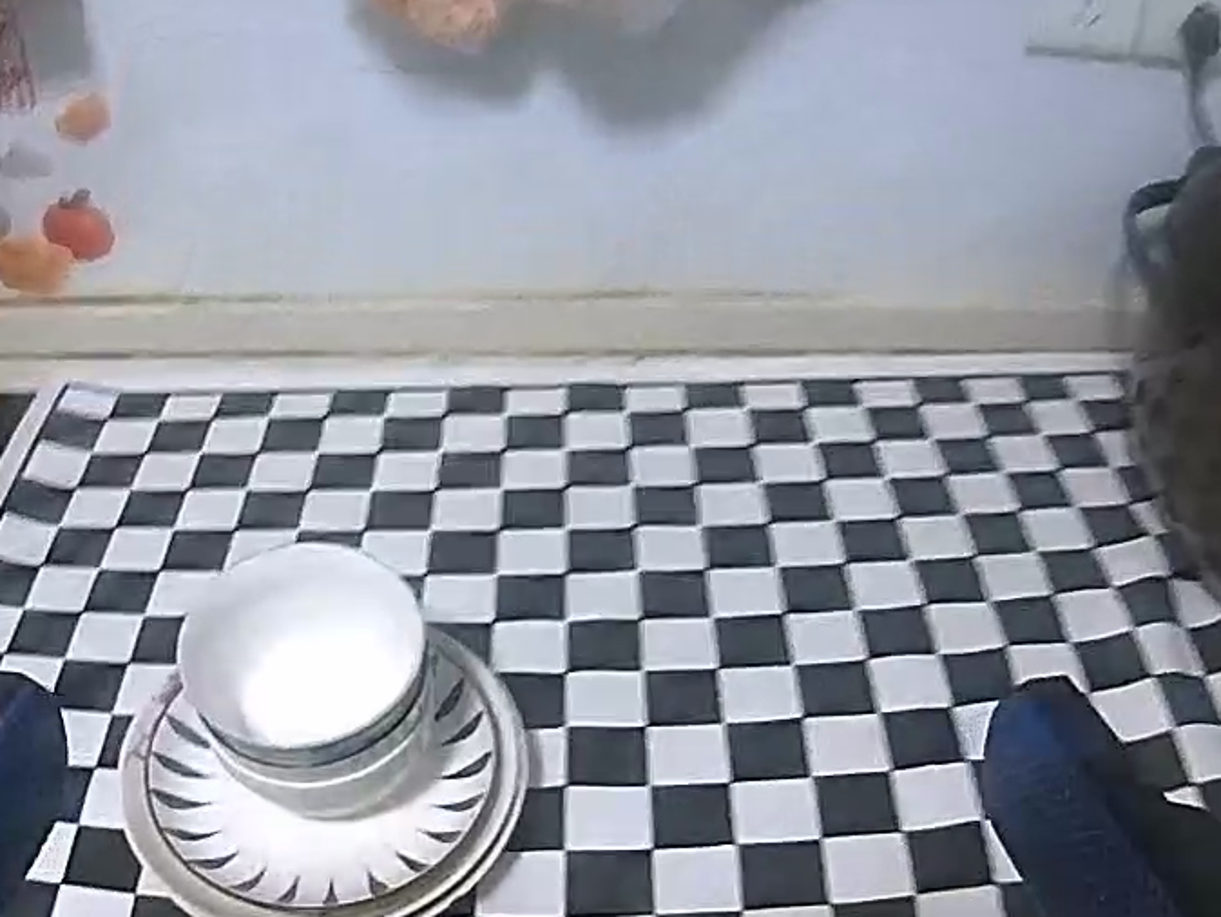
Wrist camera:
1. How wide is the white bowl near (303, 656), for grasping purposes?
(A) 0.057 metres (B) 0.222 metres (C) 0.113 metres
(C) 0.113 metres
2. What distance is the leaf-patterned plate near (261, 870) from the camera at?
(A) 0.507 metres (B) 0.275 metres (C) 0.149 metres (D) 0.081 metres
(A) 0.507 metres
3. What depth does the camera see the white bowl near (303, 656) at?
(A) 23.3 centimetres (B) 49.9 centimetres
(B) 49.9 centimetres
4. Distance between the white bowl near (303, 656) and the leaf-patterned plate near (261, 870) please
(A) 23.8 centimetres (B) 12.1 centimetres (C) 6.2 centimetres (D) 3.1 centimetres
(B) 12.1 centimetres
